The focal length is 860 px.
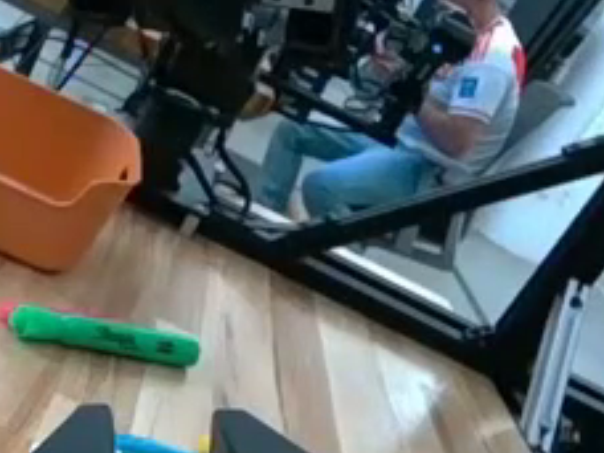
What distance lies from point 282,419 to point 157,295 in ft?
0.443

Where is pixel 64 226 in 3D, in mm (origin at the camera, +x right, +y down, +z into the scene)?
(-143, -1, 509)

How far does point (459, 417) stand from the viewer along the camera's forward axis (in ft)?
2.321

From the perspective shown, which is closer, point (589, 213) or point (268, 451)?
point (268, 451)

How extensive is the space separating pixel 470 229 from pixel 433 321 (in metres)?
0.090

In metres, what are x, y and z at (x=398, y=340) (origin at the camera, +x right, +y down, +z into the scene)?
(0.082, 0.103, 0.800)

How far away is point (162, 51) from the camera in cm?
70.5

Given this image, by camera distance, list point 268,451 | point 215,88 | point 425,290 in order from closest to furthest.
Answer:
1. point 268,451
2. point 215,88
3. point 425,290

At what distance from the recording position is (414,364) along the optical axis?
0.762m

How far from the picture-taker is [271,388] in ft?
1.876

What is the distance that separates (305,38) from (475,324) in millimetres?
396

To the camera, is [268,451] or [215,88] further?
[215,88]

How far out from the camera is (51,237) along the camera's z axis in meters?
0.512

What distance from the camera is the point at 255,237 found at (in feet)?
2.557

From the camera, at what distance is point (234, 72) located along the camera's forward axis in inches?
28.57

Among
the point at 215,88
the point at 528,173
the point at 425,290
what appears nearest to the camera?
the point at 215,88

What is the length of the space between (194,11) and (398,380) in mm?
339

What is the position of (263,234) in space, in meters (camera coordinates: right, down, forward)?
(-0.036, 0.008, 0.781)

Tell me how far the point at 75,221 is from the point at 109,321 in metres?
0.067

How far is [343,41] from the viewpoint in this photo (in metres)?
0.550

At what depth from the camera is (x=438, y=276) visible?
33.40 inches

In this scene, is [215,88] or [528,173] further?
[528,173]

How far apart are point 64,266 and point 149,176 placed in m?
0.219
